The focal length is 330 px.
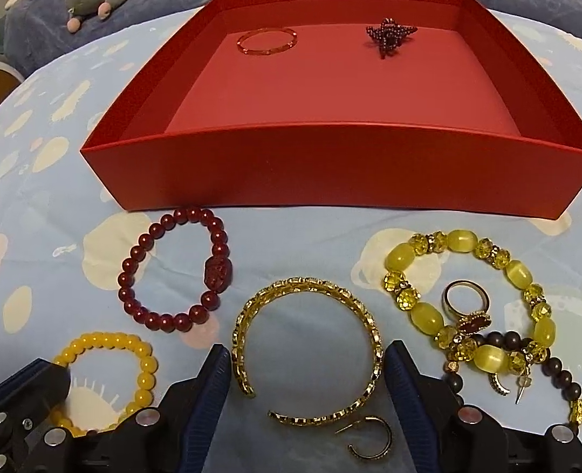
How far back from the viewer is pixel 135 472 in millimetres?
53

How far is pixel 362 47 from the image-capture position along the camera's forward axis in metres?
0.25

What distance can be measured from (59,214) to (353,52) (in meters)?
0.25

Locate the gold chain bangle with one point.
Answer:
(306,349)

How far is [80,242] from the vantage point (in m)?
0.17

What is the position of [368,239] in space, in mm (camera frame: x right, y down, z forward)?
(34, 1, 145)

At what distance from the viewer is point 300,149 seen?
12.7cm

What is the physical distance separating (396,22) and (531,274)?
0.27m

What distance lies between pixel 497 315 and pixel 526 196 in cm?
5.6

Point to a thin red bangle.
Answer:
(266,40)

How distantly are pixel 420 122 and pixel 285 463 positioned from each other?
19.0cm

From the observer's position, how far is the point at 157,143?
132 mm

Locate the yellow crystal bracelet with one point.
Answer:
(467, 295)

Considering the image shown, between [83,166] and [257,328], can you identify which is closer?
[257,328]

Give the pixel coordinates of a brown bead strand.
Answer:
(554,376)

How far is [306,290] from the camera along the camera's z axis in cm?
13.7

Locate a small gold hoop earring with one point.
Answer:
(370, 438)

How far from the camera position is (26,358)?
0.14 meters

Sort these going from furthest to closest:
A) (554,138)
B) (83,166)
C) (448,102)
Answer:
(83,166), (448,102), (554,138)

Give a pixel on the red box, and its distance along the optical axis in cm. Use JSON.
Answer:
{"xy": [338, 165], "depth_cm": 13.2}

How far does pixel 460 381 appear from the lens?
0.10m

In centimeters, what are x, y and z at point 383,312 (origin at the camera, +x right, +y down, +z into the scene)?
(3.6, 3.0, 12.6)

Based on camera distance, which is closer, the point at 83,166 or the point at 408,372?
the point at 408,372
